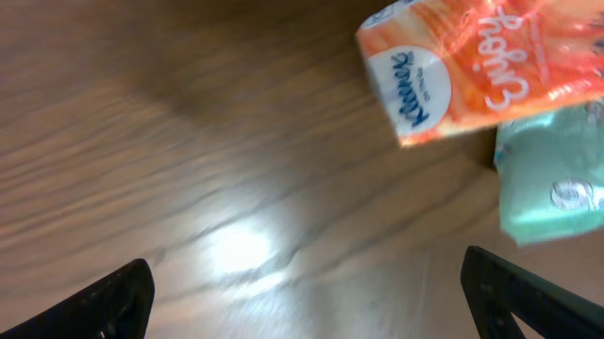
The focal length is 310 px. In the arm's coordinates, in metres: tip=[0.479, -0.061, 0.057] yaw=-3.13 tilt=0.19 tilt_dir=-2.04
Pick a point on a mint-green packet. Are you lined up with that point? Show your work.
Mint-green packet: pixel (550, 144)
Where the gripper would land: (288, 204)
Error right in the image ≈ 0.111 m
Error up in the image ≈ 0.035 m
Image right, in the arm's axes = (cos(yaw), sin(yaw)) = (cos(-3.13), sin(-3.13)) = (-1.000, -0.012)
Image up, in the arm's axes = (-sin(yaw), cos(yaw)) = (0.012, -1.000)
Move = error right × image right + error up × image up = 0.111 × (-1.000, -0.012) + 0.035 × (0.012, -1.000) = (-0.111, -0.036) m
New position = tip + move = (0.479, -0.061) + (-0.111, -0.036) = (0.368, -0.097) m
Length of the move = √((-0.111)² + (-0.036)²) = 0.117 m
Lined up (within 0.02 m)? 0.117 ≥ 0.02, so no
